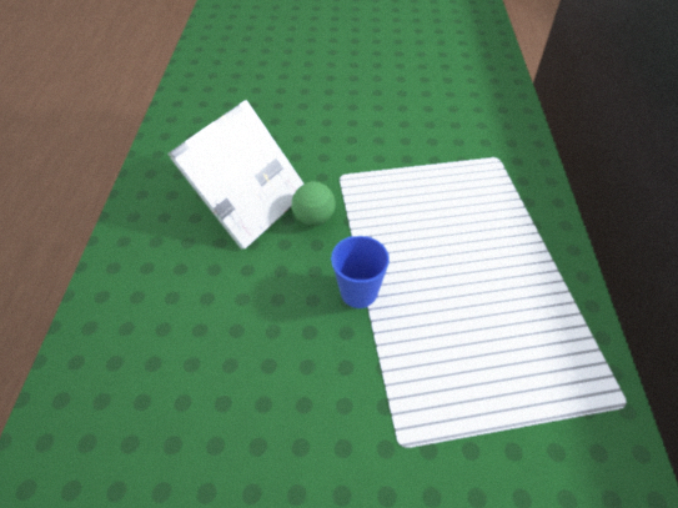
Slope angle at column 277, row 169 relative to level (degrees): 48 deg
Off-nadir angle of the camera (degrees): 37 deg
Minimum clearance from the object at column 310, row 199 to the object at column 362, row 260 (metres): 0.090 m
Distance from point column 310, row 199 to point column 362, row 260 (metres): 0.123 m
